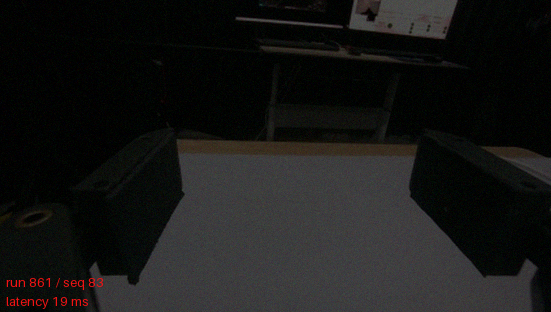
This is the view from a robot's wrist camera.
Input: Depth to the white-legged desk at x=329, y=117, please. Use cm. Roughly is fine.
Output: about 190 cm
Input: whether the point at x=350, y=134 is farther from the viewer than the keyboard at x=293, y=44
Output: yes
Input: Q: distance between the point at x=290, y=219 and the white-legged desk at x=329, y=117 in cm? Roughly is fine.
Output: about 167 cm
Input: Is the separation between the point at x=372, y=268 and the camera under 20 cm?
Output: no
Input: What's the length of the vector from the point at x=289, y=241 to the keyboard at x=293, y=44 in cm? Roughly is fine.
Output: about 135 cm
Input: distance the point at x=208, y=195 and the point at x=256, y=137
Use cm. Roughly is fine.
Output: about 188 cm
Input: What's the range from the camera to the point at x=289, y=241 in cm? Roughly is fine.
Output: about 27 cm
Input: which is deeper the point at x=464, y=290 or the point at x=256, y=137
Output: the point at x=256, y=137
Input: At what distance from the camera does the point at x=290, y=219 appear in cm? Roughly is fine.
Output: about 30 cm
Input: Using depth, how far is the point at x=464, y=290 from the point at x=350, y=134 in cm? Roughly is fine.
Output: about 234 cm
